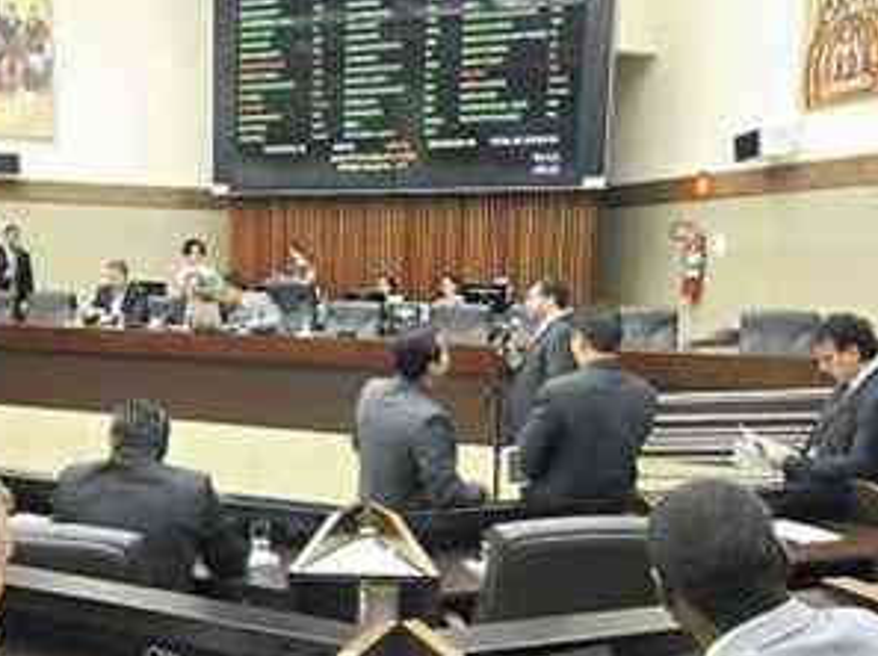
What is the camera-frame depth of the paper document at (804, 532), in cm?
390.2
